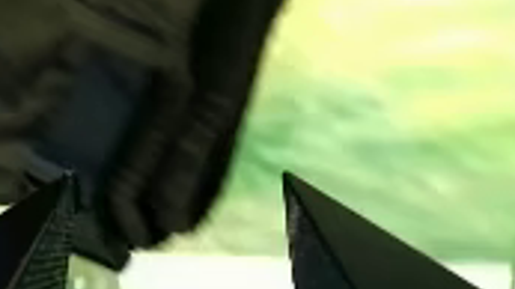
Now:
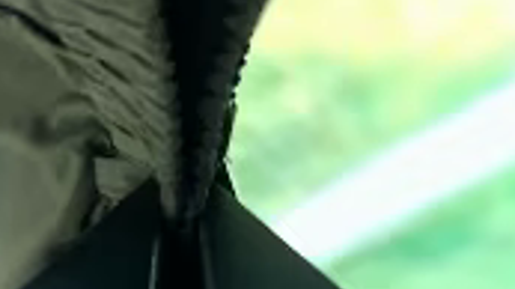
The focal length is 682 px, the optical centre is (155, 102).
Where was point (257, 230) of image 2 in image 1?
on the gripper
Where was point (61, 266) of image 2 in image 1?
on the gripper
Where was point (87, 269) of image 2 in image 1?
on the gripper
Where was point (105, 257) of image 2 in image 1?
on the gripper
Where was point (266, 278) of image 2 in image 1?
on the gripper
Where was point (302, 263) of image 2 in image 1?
on the gripper
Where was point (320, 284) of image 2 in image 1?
on the gripper
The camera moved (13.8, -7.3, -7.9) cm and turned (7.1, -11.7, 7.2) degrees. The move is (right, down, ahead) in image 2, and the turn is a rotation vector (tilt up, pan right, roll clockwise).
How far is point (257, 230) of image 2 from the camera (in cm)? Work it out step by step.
In image 1: it moves with the camera, so can't triangulate
Depth ≈ 13.0 cm
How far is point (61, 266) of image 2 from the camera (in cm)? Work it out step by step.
In image 1: it moves with the camera, so can't triangulate
Depth ≈ 11.5 cm
